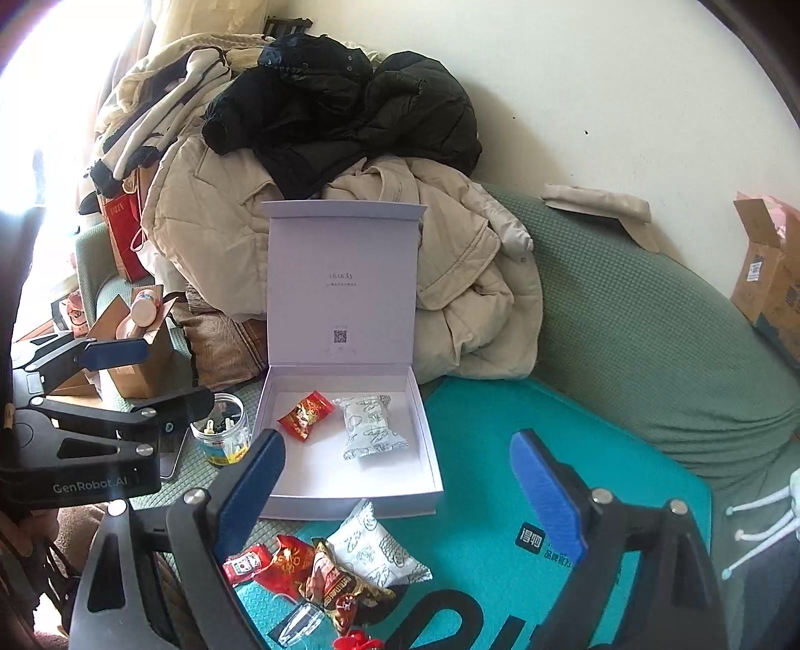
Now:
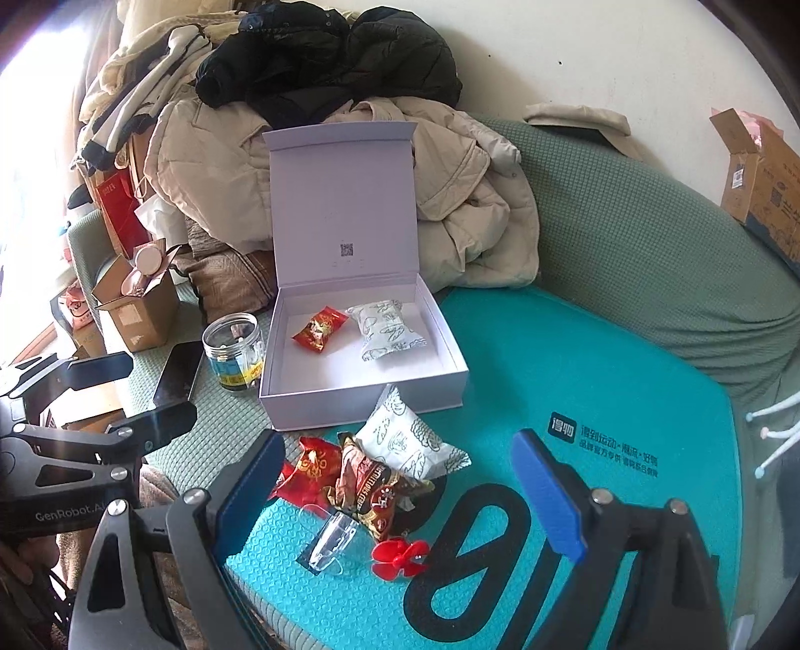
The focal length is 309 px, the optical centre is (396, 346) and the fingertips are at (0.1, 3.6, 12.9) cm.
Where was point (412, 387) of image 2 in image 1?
[386, 501]
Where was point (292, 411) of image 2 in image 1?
[272, 506]
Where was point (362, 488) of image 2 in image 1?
[329, 592]
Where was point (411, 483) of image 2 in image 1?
[373, 593]
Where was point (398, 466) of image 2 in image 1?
[364, 574]
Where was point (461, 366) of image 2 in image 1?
[437, 482]
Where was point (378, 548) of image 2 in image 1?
[339, 640]
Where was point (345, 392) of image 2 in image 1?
[321, 500]
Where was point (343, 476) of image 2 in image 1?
[313, 578]
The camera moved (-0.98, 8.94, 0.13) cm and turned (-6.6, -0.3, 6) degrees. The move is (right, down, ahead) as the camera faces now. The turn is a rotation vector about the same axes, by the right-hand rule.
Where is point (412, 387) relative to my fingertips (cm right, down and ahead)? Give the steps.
Match in image 1: (386, 501)
Lens distortion: too large to triangulate
Depth by eye: about 32.1 cm
Right of the camera: about 1.6 cm
Down from the camera: about 4.4 cm
Offset = (right, down, depth) - fingertips = (1.6, 4.4, 32.1) - (0.1, 3.6, 12.9) = (1.5, 0.8, 19.2) cm
Between the fingers? no
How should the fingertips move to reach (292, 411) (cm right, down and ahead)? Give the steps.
Match in image 1: (272, 506)
Lens distortion: too large to triangulate
Depth by eye: about 30.8 cm
Right of the camera: about -11.0 cm
Down from the camera: about 6.9 cm
Offset = (right, down, depth) - fingertips = (-11.0, 6.9, 30.8) - (0.1, 3.6, 12.9) = (-11.1, 3.3, 17.9) cm
Between the fingers? no
